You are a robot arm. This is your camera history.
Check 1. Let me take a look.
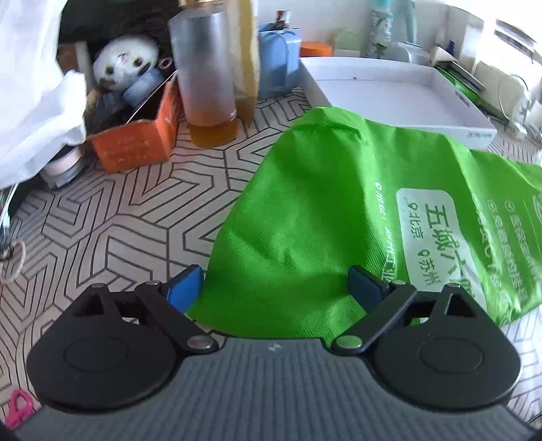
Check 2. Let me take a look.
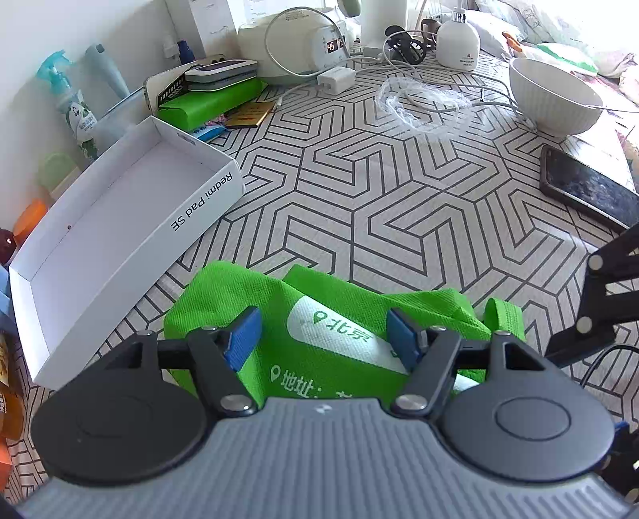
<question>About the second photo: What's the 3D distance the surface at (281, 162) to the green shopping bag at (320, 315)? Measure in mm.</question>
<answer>196</answer>
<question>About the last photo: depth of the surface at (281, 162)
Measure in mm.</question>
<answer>293</answer>
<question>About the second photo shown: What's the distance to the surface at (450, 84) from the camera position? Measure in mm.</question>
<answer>364</answer>
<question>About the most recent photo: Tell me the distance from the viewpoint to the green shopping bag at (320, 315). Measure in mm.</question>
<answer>142</answer>
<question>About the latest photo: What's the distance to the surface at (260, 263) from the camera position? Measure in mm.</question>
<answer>224</answer>
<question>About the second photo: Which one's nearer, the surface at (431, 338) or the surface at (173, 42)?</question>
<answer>surface at (431, 338)</answer>
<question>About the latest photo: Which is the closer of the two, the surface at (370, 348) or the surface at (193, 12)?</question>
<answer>surface at (370, 348)</answer>
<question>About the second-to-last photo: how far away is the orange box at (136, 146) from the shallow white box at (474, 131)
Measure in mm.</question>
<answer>416</answer>
